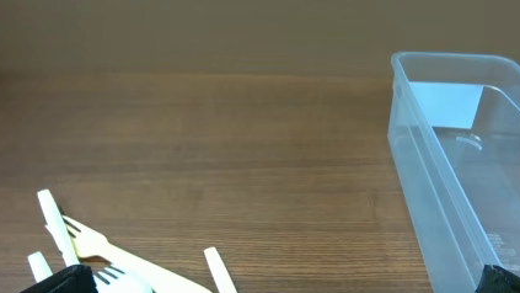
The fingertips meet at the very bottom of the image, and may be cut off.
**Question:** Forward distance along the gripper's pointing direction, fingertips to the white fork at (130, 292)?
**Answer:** approximately 4.9 in

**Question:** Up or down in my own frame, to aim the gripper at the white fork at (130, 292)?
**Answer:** down

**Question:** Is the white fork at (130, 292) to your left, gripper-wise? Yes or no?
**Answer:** yes

